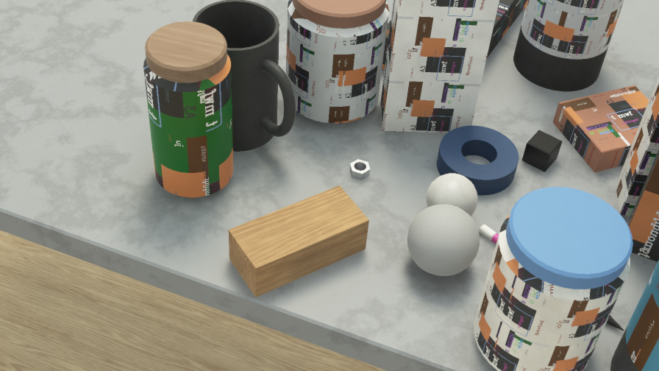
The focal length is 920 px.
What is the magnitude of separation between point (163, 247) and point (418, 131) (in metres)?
0.265

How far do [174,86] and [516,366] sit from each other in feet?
1.063

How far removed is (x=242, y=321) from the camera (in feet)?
5.832

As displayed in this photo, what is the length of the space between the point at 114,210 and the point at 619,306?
1.368 feet

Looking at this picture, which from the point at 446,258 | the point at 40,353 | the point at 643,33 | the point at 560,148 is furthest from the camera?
the point at 40,353

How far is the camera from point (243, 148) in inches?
32.29

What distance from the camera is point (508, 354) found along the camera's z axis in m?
0.647

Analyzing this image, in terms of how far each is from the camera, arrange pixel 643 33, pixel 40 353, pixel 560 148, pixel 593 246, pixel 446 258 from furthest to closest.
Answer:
pixel 40 353, pixel 643 33, pixel 560 148, pixel 446 258, pixel 593 246

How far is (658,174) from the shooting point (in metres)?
0.700

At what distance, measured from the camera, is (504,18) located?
94.3 cm

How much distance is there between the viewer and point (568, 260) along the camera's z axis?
0.584 metres

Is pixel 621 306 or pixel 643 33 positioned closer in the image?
pixel 621 306

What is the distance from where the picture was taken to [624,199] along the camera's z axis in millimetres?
784

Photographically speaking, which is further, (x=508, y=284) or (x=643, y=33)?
(x=643, y=33)

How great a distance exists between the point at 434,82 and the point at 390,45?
5.1cm

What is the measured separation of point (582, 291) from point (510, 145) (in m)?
0.255

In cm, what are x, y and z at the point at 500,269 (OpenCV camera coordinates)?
(11.5, 5.7, 61.7)

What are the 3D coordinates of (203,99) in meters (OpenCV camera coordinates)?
(-0.096, -0.065, 0.699)

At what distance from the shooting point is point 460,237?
2.283 feet

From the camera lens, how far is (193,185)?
76.0 cm

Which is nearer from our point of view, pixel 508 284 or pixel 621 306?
pixel 508 284

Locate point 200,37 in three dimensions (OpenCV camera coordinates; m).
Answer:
(-0.099, -0.114, 0.705)

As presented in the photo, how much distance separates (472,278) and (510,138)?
0.589 ft
